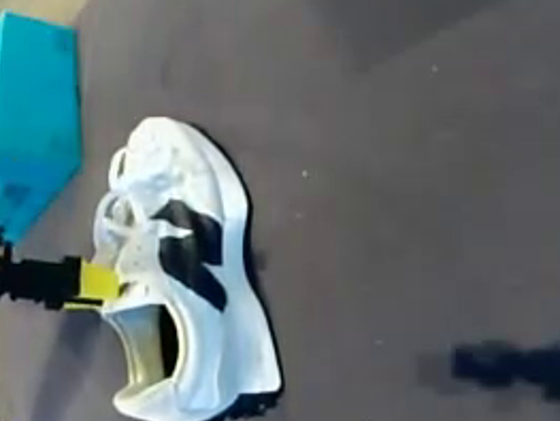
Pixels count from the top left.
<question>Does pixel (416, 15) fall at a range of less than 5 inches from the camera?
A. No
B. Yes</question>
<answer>A</answer>
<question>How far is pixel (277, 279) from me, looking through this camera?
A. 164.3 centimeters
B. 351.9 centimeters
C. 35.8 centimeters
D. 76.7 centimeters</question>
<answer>C</answer>
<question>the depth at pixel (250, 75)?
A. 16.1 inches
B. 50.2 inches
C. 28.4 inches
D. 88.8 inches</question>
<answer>A</answer>
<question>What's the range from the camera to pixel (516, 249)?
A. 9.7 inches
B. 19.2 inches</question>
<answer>A</answer>
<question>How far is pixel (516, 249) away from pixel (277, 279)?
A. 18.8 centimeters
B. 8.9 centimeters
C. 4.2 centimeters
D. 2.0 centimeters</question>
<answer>A</answer>
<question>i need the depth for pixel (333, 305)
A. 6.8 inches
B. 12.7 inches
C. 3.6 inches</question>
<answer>B</answer>
